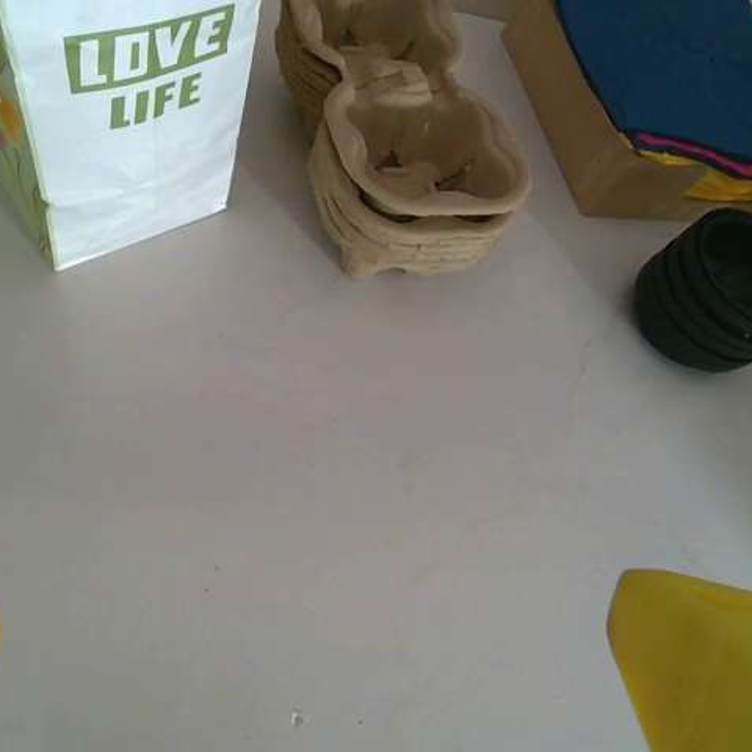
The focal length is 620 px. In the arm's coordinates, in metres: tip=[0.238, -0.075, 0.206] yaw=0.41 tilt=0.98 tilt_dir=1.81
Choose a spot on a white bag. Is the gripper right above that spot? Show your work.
White bag: pixel (133, 126)
Where the gripper would land: (189, 678)
Offset right in the image ≈ -0.048 m
Offset up in the image ≈ 0.213 m
Image right, in the arm's axes = (cos(yaw), sin(yaw)) = (cos(0.41), sin(0.41)) = (0.917, 0.399)
Image up, in the arm's axes = (-sin(yaw), cos(yaw)) = (-0.399, 0.917)
Move = offset right × image right + offset up × image up = -0.048 × (0.917, 0.399) + 0.213 × (-0.399, 0.917) = (-0.129, 0.176) m
Target = tip + move = (0.238, -0.075) + (-0.129, 0.176) = (0.109, 0.101) m
Length of the move = √((-0.129)² + 0.176²) = 0.218 m
Lined up (within 0.02 m)? 0.218 ≥ 0.02, so no
